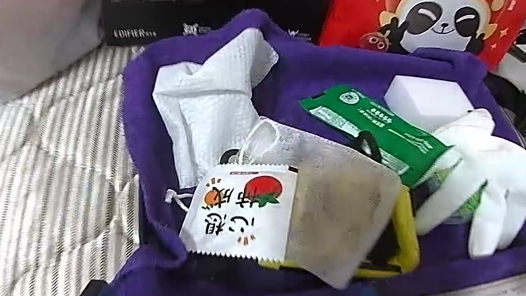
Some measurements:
Q1. Estimate how far from the lens the flat white sachet at (x=238, y=211) is. In inches, please. A rough figure will do.
A1. around 8 in

Q2. Depth to the crumpled white cloth at (x=209, y=93), please. In inches, please. A rough figure will do.
A2. around 9 in

Q3. Check whether the flat white sachet at (x=238, y=211) measures more than 5 in from side to side. Write 1 for yes and 0 for no.
A3. 0

Q4. The crumpled white cloth at (x=209, y=93) from the flat white sachet at (x=238, y=211), distance? In inches, please. A rough figure will do.
A4. around 3 in

